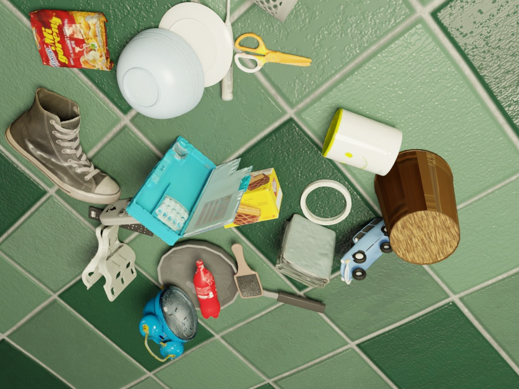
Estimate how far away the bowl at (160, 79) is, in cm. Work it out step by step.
Edge pixels: (160, 28), (160, 119)
Actual size ≈ 14.7 cm
Size in the image = 119 - 28 = 91 px
Focal length ≈ 500 px
Distance = focal length × actual size / size in the image = 500 × 14.7 / 91 = 80.8 cm
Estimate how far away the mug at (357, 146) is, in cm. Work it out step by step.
Edge pixels: (328, 130), (398, 155)
Actual size ≈ 12.1 cm
Size in the image = √((398 - 328)² + (155 - 130)²) = 74 px
Distance = focal length × actual size / size in the image = 500 × 12.1 / 74 = 81.8 cm
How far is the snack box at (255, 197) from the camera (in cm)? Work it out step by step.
Edge pixels: (273, 168), (224, 227)
Actual size ≈ 13.9 cm
Size in the image = √((273 - 224)² + (227 - 168)²) = 77 px
Distance = focal length × actual size / size in the image = 500 × 13.9 / 77 = 90.3 cm
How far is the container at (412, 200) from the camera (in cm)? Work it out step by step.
Edge pixels: (415, 149), (415, 264)
Actual size ≈ 18.7 cm
Size in the image = 264 - 149 = 115 px
Distance = focal length × actual size / size in the image = 500 × 18.7 / 115 = 81.3 cm
